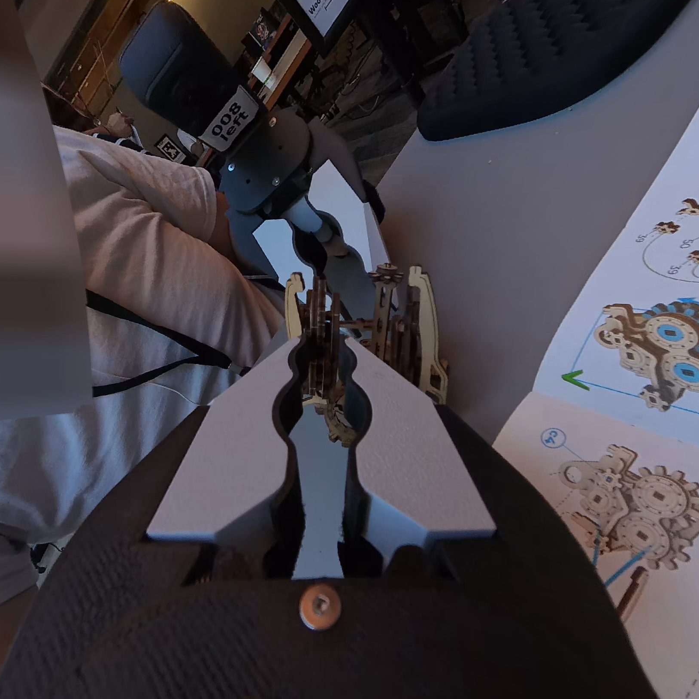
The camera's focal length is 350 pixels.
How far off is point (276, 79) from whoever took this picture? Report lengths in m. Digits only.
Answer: 1.747
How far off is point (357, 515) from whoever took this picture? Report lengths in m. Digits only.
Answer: 0.075
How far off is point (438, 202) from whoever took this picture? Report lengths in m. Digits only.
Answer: 0.271
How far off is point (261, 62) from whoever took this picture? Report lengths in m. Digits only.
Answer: 1.774
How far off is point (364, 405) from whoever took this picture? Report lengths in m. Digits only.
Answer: 0.096
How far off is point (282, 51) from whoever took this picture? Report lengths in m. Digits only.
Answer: 3.127
